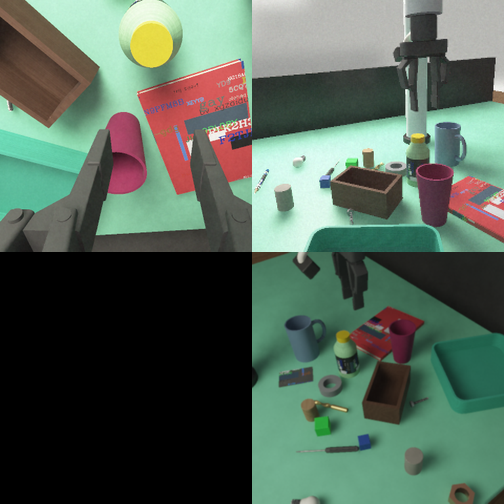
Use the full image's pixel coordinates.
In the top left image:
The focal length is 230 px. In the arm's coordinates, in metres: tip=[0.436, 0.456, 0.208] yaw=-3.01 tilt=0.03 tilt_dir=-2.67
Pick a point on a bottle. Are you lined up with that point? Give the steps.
Bottle: pixel (150, 34)
Spot straight below the gripper: (148, 55)
Gap right in the image ≈ 0.001 m
Gap up in the image ≈ 0.044 m
Image right, in the arm's axes = (cos(yaw), sin(yaw)) = (cos(-3.01), sin(-3.01)) = (-0.991, -0.131)
Image up, in the arm's axes = (-sin(yaw), cos(yaw)) = (0.131, -0.991)
Move = gap right · image right + gap up · image up = 0.001 · (-0.991, -0.131) + 0.044 · (0.131, -0.991) = (0.005, -0.044) m
New position = tip + move = (0.436, 0.456) + (0.005, -0.044) = (0.441, 0.412) m
Length of the move = √(0.005² + (-0.044)²) = 0.044 m
Lined up (within 0.02 m)? 0.044 ≥ 0.02, so no
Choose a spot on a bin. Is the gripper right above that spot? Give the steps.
Bin: pixel (16, 55)
Spot straight below the gripper: (148, 55)
Gap right in the image ≈ -0.157 m
Gap up in the image ≈ 0.002 m
Image right, in the arm's axes = (cos(yaw), sin(yaw)) = (cos(-3.01), sin(-3.01)) = (-0.991, -0.131)
Image up, in the arm's axes = (-sin(yaw), cos(yaw)) = (0.131, -0.991)
Move = gap right · image right + gap up · image up = -0.157 · (-0.991, -0.131) + 0.002 · (0.131, -0.991) = (0.156, 0.019) m
New position = tip + move = (0.436, 0.456) + (0.156, 0.019) = (0.592, 0.475) m
Length of the move = √(0.156² + 0.019²) = 0.157 m
Lined up (within 0.02 m)? 0.157 ≥ 0.02, so no
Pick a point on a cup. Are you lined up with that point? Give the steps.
Cup: pixel (124, 163)
Spot straight below the gripper: (148, 55)
Gap right in the image ≈ -0.034 m
Gap up in the image ≈ -0.125 m
Image right, in the arm's axes = (cos(yaw), sin(yaw)) = (cos(-3.01), sin(-3.01)) = (-0.991, -0.131)
Image up, in the arm's axes = (-sin(yaw), cos(yaw)) = (0.131, -0.991)
Move = gap right · image right + gap up · image up = -0.034 · (-0.991, -0.131) + (-0.125) · (0.131, -0.991) = (0.017, 0.128) m
New position = tip + move = (0.436, 0.456) + (0.017, 0.128) = (0.453, 0.584) m
Length of the move = √(0.017² + 0.128²) = 0.129 m
Lined up (within 0.02 m)? 0.129 ≥ 0.02, so no
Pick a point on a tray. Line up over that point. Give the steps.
Tray: pixel (8, 176)
Spot straight below the gripper: (148, 55)
Gap right in the image ≈ -0.231 m
Gap up in the image ≈ -0.194 m
Image right, in the arm's axes = (cos(yaw), sin(yaw)) = (cos(-3.01), sin(-3.01)) = (-0.991, -0.131)
Image up, in the arm's axes = (-sin(yaw), cos(yaw)) = (0.131, -0.991)
Move = gap right · image right + gap up · image up = -0.231 · (-0.991, -0.131) + (-0.194) · (0.131, -0.991) = (0.204, 0.223) m
New position = tip + move = (0.436, 0.456) + (0.204, 0.223) = (0.640, 0.679) m
Length of the move = √(0.204² + 0.223²) = 0.302 m
Lined up already (within 0.02 m)? 0.302 ≥ 0.02, so no
